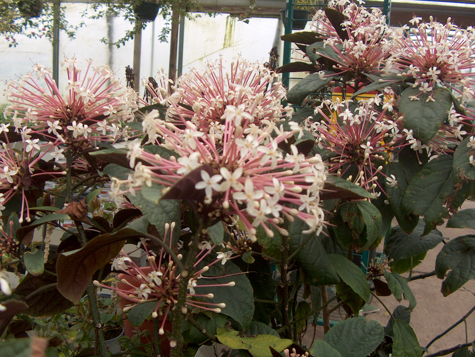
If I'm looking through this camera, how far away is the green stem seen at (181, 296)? 42.1 cm or so.
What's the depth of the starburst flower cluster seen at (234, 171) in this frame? 40.9 cm or so.
